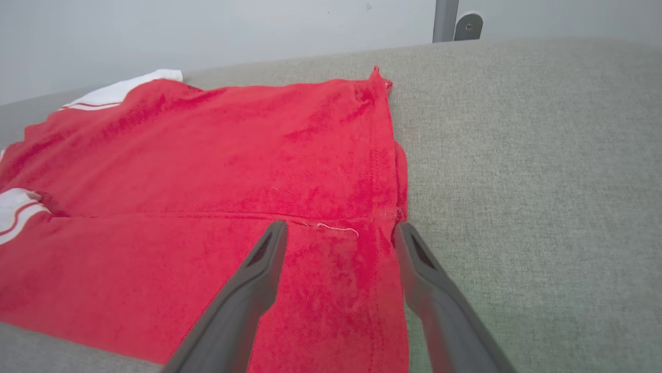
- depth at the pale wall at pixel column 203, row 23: 46.9cm
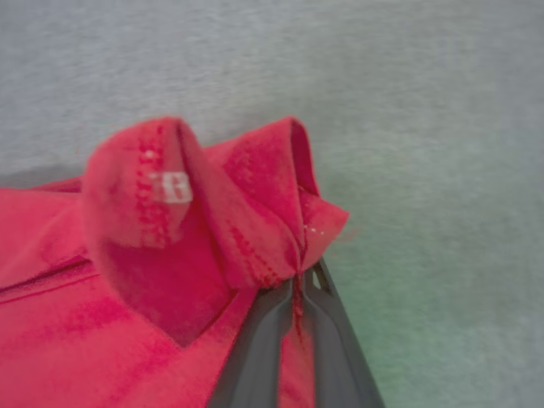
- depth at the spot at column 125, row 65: 16.0cm
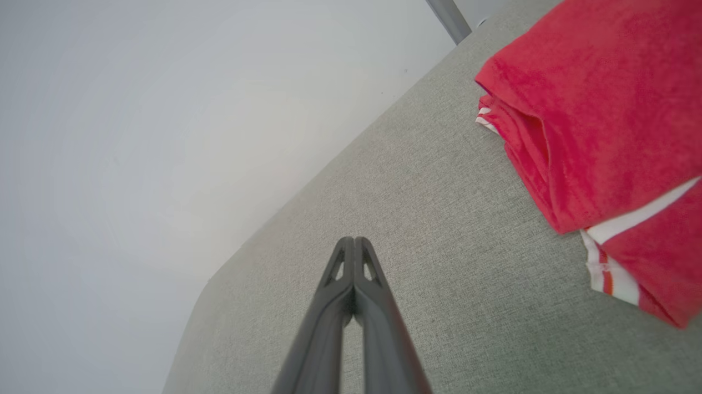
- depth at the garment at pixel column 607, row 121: 13.7cm
